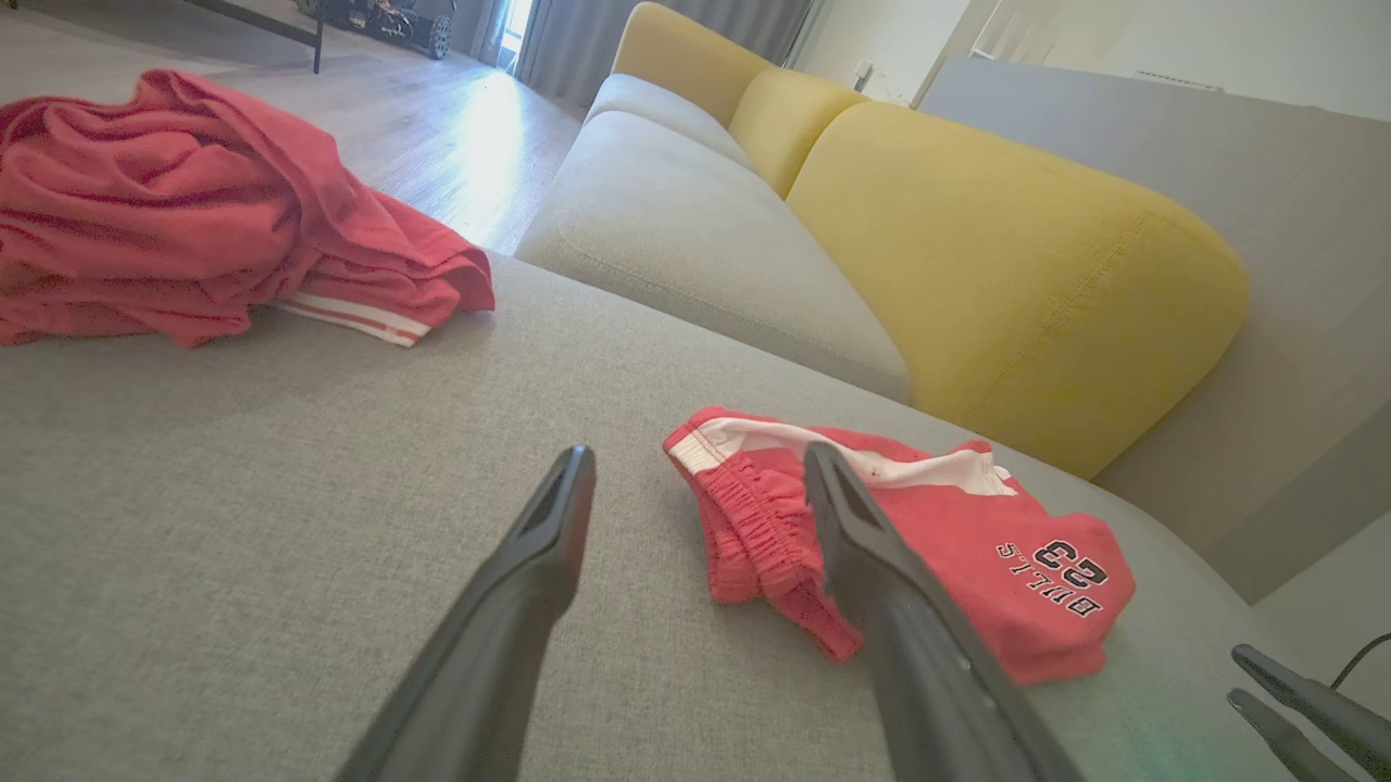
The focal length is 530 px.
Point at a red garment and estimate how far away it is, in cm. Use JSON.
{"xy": [190, 213], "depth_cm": 18.4}
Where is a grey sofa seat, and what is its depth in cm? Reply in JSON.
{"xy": [664, 226], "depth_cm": 70.0}
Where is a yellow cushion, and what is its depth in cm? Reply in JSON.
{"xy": [1055, 289], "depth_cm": 64.6}
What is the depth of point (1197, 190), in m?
0.814
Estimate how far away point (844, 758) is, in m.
0.201
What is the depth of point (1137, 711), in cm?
29.0
